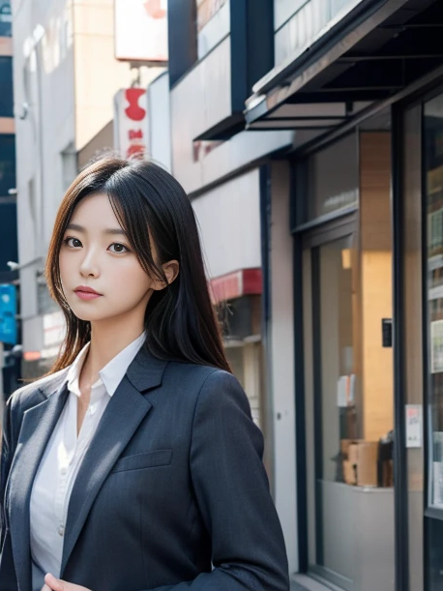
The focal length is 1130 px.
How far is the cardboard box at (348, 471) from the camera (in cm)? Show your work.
Opposite edges: (348, 458), (350, 484)
Physical size ≈ 22.5 cm
Size in pixels = sqrt((350 - 348)^2 + (484 - 458)^2) = 26 px
Depth = focal length * physical size / size in pixels = 1130 * 22.5 / 26 = 977.9 cm
